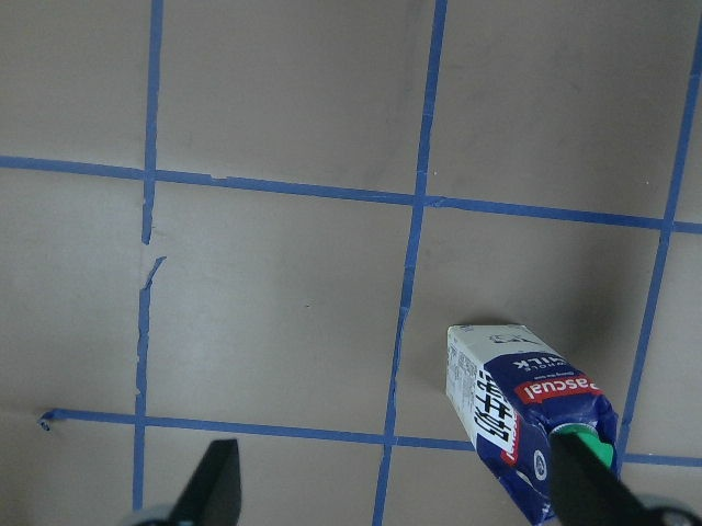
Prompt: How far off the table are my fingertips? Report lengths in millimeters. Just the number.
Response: 320

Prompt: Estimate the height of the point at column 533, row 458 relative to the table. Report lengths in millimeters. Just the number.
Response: 172

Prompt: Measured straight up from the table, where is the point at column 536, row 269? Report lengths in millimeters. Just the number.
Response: 0

